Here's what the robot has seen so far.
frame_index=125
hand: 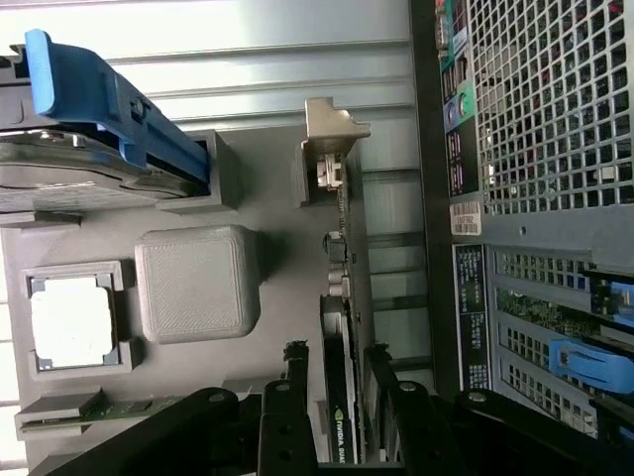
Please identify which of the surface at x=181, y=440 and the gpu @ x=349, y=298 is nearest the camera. The surface at x=181, y=440
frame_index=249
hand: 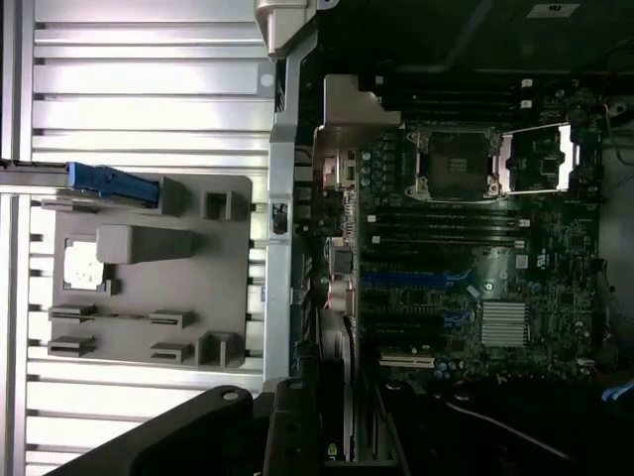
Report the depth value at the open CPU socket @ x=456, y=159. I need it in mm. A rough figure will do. 391 mm
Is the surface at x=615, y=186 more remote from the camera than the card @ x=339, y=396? Yes
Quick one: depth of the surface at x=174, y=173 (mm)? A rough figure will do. 423 mm
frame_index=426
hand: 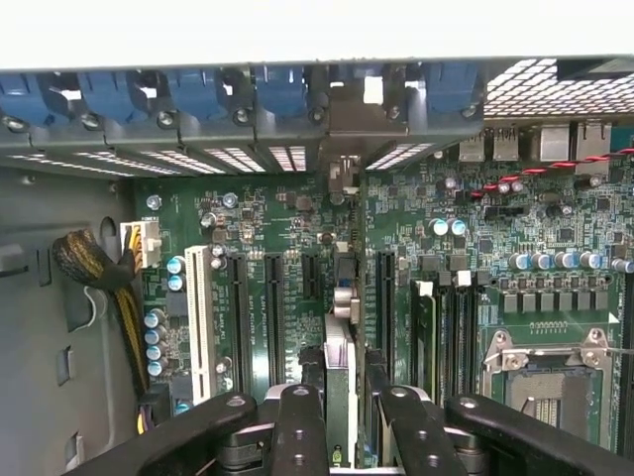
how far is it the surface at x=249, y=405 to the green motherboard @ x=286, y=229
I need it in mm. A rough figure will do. 128 mm
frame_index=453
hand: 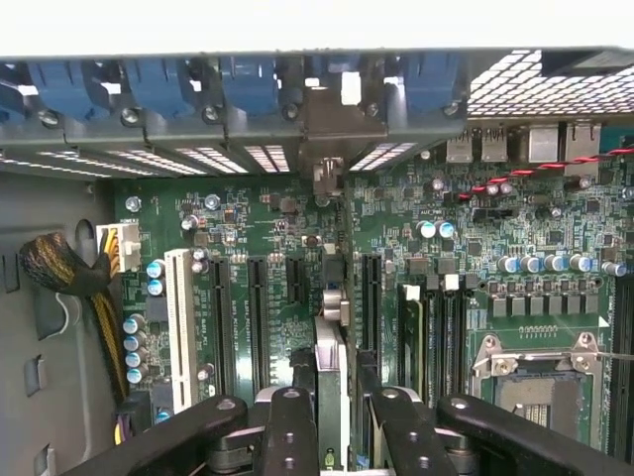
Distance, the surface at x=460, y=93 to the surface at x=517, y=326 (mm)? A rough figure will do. 168 mm
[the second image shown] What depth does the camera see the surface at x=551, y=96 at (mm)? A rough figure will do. 386 mm
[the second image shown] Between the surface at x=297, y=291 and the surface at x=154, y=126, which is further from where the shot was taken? The surface at x=154, y=126
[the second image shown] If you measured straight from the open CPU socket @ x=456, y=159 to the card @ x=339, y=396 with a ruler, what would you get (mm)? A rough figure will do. 322 mm
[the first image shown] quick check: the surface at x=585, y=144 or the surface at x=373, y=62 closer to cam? The surface at x=585, y=144
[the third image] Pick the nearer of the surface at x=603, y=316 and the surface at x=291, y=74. The surface at x=291, y=74
